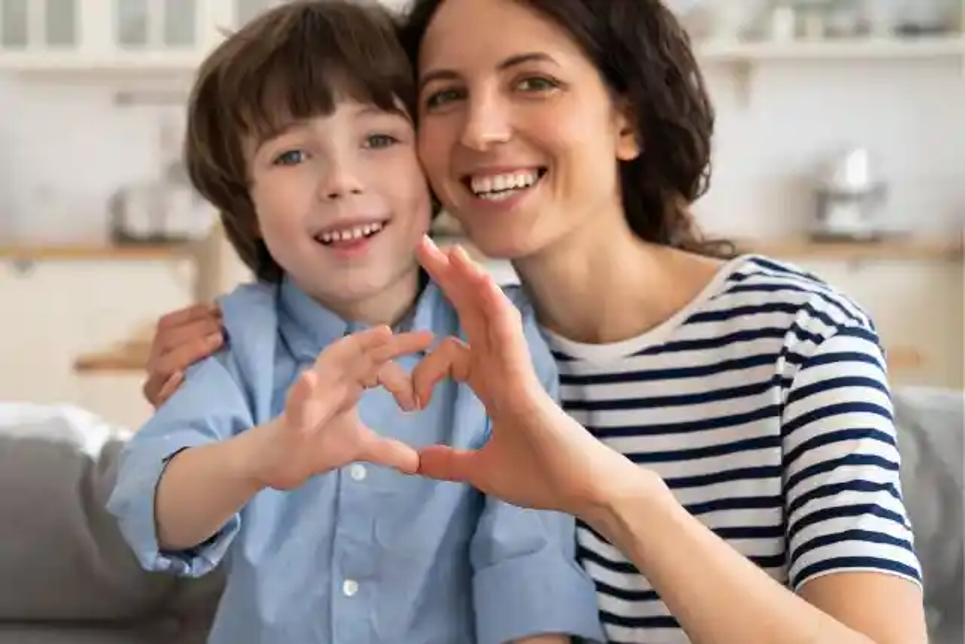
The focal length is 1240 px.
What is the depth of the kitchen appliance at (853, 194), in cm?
391.2
